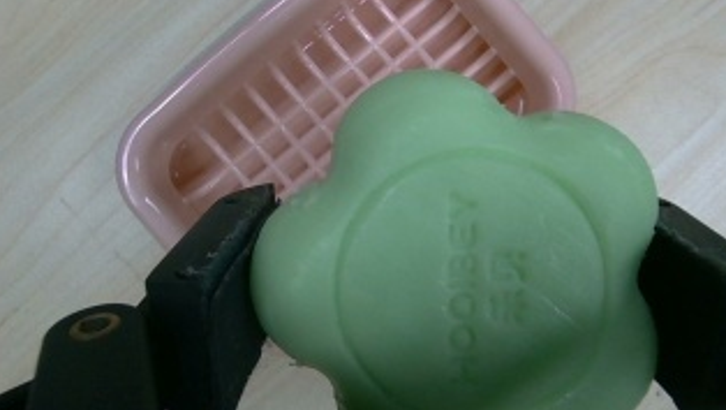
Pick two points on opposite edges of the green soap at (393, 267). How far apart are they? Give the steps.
Real span ~ 5.8 cm
Opposite edges: (253, 267), (636, 267)
Span in pixels = 636 - 253 = 383 px
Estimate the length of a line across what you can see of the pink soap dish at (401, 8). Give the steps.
Real span ~ 11.9 cm
Opposite edges: (126, 134), (513, 0)
Span in pixels = sqrt((513 - 126)**2 + (134 - 0)**2) = 410 px
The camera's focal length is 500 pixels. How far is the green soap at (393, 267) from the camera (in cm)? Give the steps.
Depth = focal length * real span / span in pixels = 500 * 5.8 / 383 = 7.6 cm
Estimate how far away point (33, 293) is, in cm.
16.9
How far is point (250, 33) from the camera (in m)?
0.143
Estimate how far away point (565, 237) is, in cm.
7.0
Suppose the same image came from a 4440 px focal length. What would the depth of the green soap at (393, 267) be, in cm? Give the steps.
Depth = focal length * real span / span in pixels = 4440 * 5.8 / 383 = 67.2 cm
